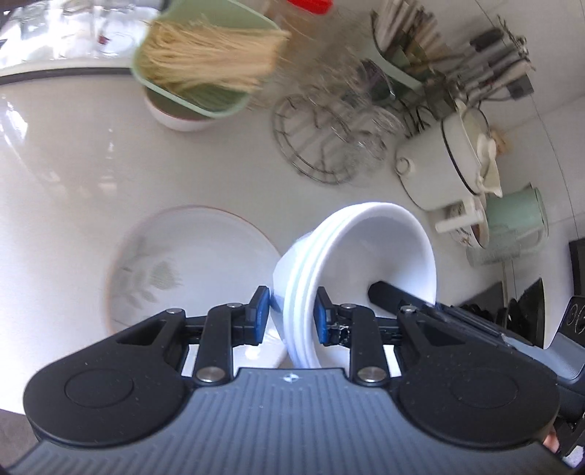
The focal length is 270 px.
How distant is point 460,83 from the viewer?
44.4cm

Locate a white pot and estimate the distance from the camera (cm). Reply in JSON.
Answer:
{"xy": [450, 157], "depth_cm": 41.6}

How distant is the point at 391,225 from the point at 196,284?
0.199 meters

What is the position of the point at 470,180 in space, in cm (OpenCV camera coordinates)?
(31.9, -8.8, 41.3)

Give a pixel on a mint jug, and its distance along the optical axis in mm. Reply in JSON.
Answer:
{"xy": [519, 216], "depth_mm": 586}

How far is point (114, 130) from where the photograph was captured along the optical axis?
25.9 centimetres

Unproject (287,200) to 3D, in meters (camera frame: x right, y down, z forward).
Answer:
(-0.006, -0.038, 0.364)

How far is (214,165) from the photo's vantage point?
12.59 inches

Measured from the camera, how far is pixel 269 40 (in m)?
0.210

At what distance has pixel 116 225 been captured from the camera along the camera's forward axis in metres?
0.243

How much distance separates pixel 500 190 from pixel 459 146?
0.143 metres

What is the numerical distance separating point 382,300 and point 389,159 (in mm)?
405

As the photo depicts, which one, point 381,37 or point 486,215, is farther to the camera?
point 486,215

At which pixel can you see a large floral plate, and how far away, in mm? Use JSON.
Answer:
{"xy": [190, 263], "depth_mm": 270}

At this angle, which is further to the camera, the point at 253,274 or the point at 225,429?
the point at 253,274

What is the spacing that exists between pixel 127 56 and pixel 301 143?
0.952ft

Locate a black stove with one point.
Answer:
[530,307]

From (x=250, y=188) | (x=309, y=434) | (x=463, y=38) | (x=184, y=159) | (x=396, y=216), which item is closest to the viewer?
(x=309, y=434)

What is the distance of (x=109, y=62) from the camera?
0.247 meters

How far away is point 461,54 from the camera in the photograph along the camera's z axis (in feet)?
1.385

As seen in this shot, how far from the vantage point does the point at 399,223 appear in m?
0.168
